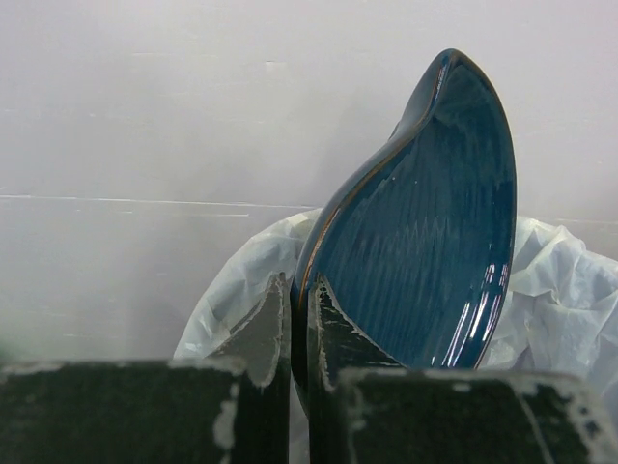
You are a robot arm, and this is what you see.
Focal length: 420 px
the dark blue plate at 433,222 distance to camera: 18.2 cm.
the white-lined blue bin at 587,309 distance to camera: 21.6 cm.
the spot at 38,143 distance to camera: 27.1 cm.
